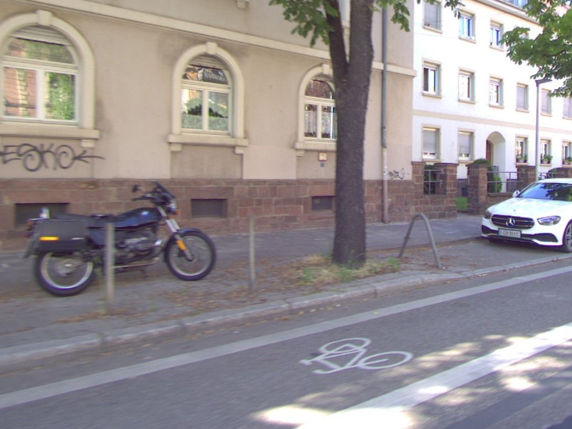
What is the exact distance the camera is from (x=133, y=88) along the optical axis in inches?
387

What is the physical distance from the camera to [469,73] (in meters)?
25.0

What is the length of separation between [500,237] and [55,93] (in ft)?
29.7

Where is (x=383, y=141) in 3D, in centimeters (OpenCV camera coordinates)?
(260, -189, 1346)

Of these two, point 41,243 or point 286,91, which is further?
point 286,91

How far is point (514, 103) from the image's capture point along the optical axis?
89.1 feet

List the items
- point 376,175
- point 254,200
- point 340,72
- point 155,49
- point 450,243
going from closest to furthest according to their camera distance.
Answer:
point 340,72, point 155,49, point 450,243, point 254,200, point 376,175

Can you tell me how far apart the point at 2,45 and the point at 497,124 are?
23.8 metres

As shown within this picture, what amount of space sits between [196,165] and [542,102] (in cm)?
2547

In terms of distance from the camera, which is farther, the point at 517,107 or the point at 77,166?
the point at 517,107

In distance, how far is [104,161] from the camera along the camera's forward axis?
381 inches

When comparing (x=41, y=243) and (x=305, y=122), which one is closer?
(x=41, y=243)

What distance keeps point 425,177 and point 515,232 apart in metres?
5.32

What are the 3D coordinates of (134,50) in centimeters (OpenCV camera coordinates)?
(-279, -295, 976)

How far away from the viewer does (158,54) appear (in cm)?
1002

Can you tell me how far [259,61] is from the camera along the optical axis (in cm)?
1124

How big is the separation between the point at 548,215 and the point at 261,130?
6229mm

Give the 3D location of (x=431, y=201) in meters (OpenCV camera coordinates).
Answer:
(4.27, -0.36, 14.71)

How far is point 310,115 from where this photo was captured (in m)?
12.4

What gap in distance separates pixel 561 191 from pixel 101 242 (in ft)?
31.6

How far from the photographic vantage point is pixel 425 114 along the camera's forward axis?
75.9 ft

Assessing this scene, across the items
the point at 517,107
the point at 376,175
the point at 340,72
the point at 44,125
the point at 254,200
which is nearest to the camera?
the point at 340,72

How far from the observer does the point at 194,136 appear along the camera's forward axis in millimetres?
10477
